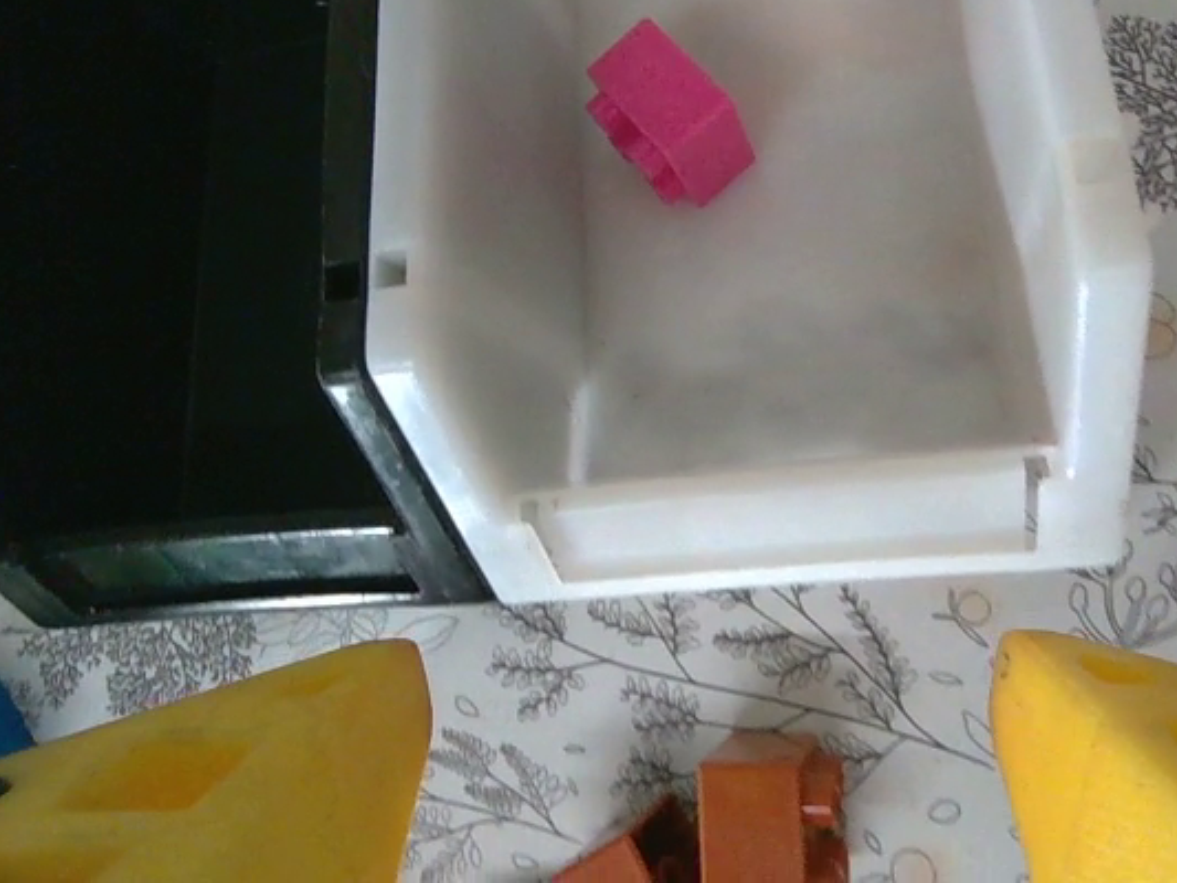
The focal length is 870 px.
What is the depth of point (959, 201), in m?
0.203
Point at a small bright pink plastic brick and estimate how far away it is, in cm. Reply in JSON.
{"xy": [661, 109], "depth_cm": 19.2}
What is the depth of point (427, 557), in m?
0.172
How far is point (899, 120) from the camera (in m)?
0.211
